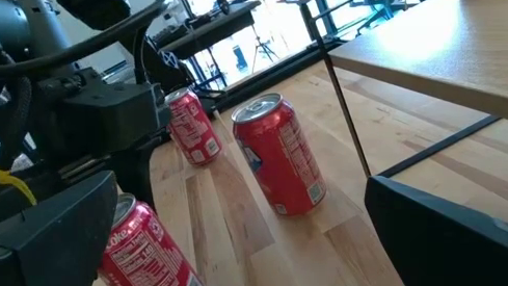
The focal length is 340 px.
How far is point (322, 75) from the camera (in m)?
0.68
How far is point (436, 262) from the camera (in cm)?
8.0
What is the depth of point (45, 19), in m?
0.24
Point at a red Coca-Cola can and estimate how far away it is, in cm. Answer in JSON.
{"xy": [269, 136], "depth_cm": 32.1}
